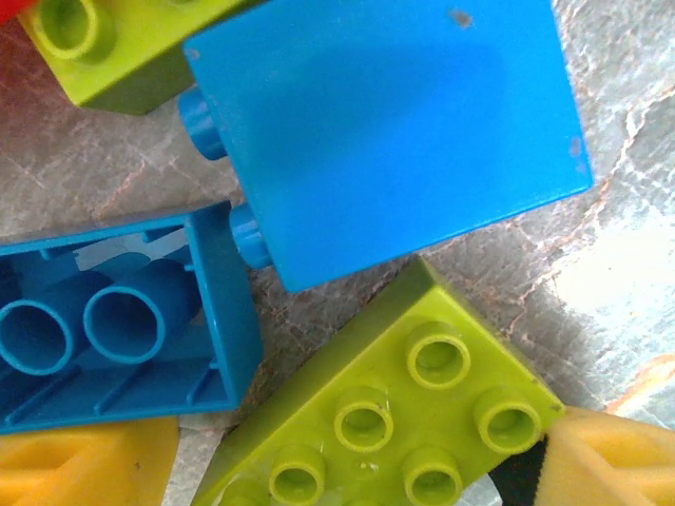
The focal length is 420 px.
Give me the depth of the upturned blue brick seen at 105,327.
7.0 centimetres
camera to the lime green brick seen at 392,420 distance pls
6.8 centimetres
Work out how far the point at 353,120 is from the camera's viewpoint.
4.6 centimetres
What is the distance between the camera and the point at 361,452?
6.5 centimetres
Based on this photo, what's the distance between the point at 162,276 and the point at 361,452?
4.5 centimetres
